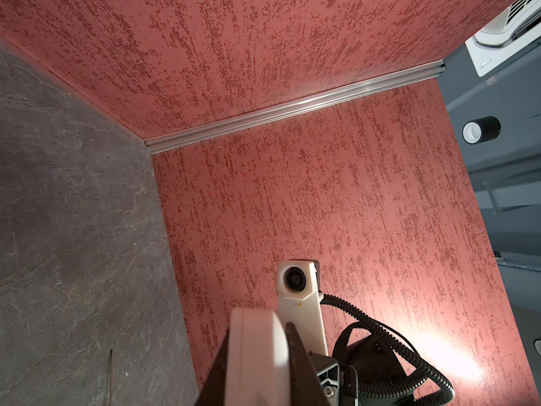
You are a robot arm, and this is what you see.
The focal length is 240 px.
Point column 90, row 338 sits 31.7 cm from the camera.
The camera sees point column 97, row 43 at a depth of 35.0 cm.
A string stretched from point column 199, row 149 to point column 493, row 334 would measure 103.1 cm.
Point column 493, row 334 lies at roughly 75.2 cm from the camera.
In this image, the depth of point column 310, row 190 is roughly 75.4 cm.
